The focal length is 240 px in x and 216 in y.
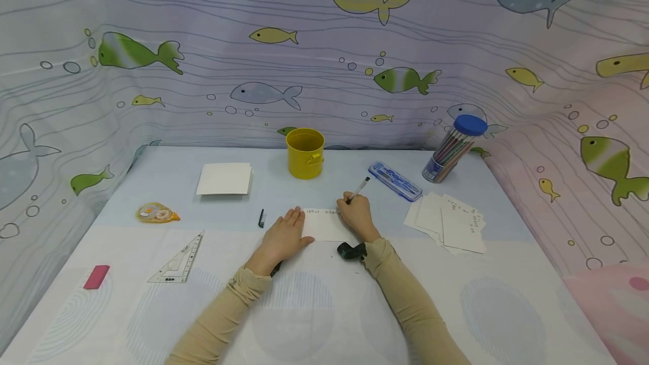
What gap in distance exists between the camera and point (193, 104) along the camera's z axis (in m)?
0.57

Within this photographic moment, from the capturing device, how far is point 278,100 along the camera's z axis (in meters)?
0.59

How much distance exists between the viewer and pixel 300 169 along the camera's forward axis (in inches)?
23.22

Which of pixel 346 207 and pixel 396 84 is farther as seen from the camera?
pixel 396 84

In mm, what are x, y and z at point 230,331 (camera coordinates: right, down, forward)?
(-148, 248, 355)

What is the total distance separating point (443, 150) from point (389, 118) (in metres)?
0.18

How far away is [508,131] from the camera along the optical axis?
2.213ft

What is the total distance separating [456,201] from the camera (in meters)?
0.62

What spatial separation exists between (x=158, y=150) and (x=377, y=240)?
0.64 meters

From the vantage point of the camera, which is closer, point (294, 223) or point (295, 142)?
point (294, 223)

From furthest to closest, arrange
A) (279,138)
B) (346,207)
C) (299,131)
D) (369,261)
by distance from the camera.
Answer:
1. (279,138)
2. (299,131)
3. (346,207)
4. (369,261)

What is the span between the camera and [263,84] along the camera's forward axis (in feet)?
1.81

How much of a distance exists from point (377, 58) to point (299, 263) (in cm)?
51.8

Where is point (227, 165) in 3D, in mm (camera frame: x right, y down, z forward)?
(-253, -46, 589)

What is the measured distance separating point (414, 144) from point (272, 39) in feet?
1.82

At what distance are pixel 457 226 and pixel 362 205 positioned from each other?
0.800 feet

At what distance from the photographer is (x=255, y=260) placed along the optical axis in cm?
40.0

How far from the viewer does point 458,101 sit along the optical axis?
672 mm

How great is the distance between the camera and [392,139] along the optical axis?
767mm

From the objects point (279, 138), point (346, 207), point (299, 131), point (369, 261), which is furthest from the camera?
point (279, 138)

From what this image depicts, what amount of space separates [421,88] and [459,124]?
0.16m

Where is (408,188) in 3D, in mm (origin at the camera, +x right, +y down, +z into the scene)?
(208, 16, 621)

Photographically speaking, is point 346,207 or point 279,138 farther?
point 279,138
